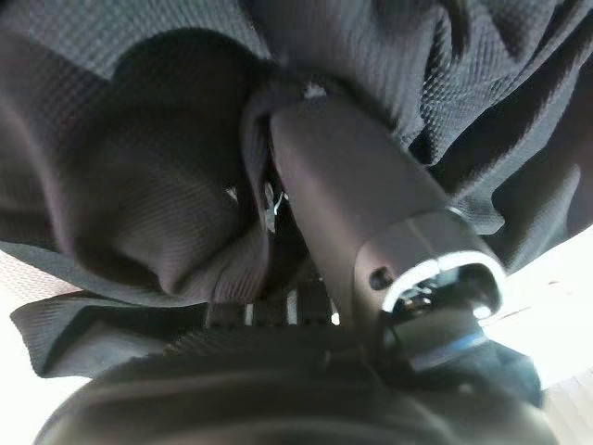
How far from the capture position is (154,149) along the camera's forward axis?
91 millimetres

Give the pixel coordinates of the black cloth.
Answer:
(121, 168)
